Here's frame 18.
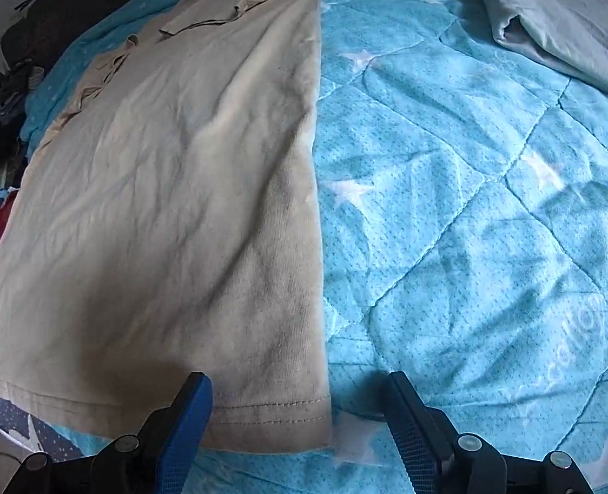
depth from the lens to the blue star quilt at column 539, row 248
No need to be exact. 114 millimeters.
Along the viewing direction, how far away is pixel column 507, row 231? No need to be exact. 120 millimeters.
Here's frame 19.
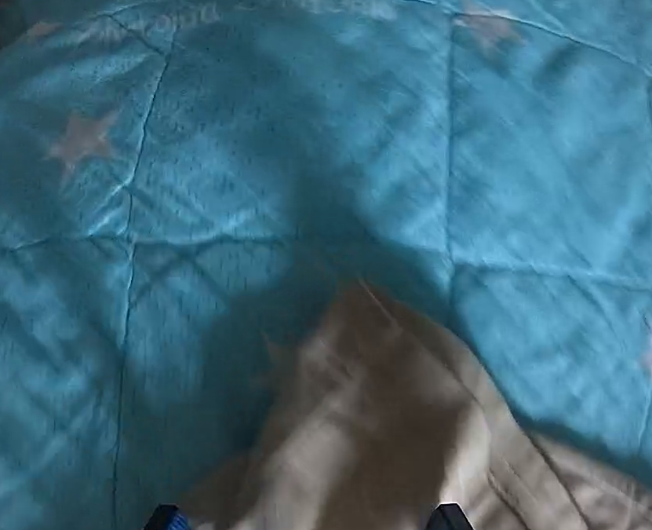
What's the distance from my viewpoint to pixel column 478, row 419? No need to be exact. 107 millimeters.
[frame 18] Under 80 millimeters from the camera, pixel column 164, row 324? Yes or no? No.
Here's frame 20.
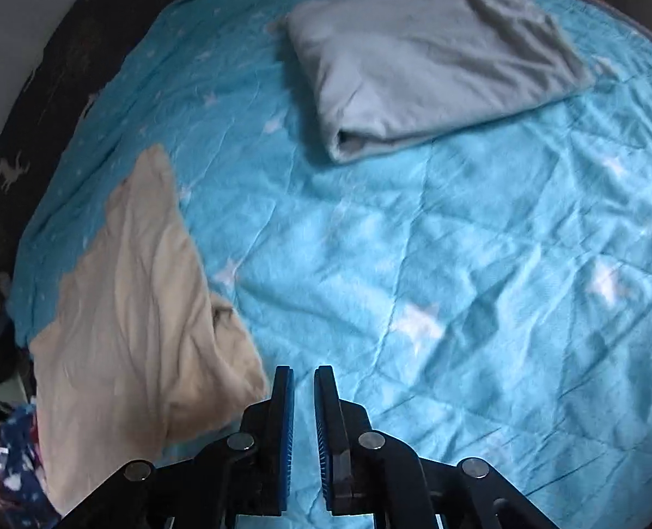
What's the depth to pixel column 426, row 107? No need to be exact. 162 millimeters.
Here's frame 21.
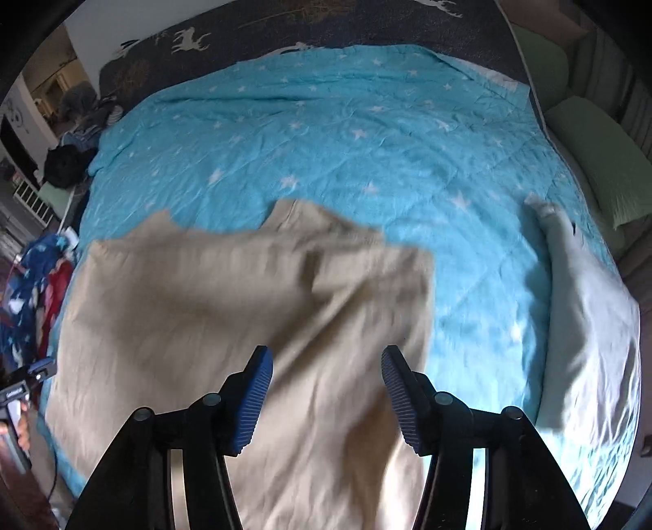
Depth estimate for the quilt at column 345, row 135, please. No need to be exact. 281 millimeters.
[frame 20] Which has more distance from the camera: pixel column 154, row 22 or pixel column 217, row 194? Pixel column 154, row 22.
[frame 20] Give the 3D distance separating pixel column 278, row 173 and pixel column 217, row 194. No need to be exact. 56 millimeters.
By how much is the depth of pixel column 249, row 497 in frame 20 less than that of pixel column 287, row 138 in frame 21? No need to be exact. 234 millimeters.
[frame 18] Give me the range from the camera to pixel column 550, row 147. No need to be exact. 133 millimeters.
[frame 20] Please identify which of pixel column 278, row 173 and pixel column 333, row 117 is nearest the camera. Pixel column 333, row 117.
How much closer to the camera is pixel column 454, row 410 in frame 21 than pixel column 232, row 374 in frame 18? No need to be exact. 48 millimeters.
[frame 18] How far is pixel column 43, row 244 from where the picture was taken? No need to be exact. 222 millimeters.
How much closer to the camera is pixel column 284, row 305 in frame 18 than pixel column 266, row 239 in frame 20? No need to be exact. 83 millimeters.
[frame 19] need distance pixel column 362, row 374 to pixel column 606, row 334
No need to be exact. 71 millimeters.
